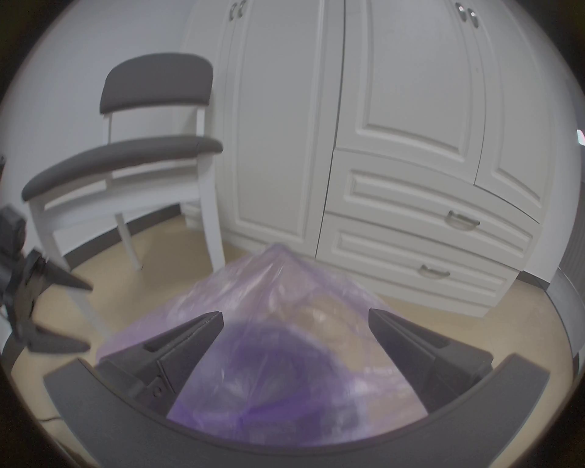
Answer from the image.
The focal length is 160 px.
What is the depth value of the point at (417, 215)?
35.5 cm or so.
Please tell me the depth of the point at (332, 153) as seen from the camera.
About 39.3 cm.
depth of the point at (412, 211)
Around 35.9 cm.
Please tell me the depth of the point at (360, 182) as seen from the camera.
It's roughly 39.1 cm from the lens.
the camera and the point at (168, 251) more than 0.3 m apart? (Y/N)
Y
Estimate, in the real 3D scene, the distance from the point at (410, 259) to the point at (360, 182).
Approximately 28.3 cm.
